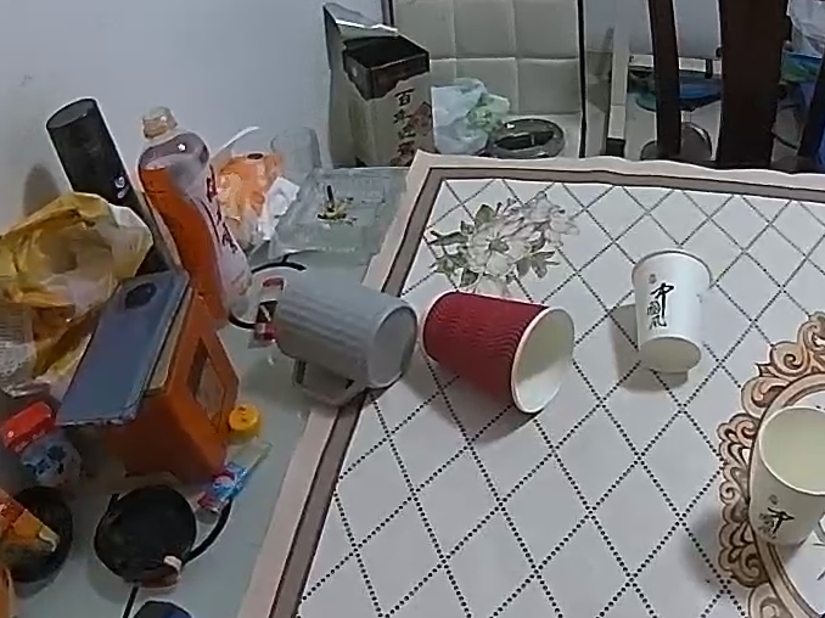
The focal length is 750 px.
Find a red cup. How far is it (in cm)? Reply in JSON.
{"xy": [505, 346], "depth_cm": 55.7}
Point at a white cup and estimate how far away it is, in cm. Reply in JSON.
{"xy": [802, 449], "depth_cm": 46.6}
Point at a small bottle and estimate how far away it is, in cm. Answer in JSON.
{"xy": [174, 169], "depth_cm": 58.2}
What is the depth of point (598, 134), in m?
2.20
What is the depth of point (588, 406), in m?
0.61
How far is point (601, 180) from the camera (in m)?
0.81
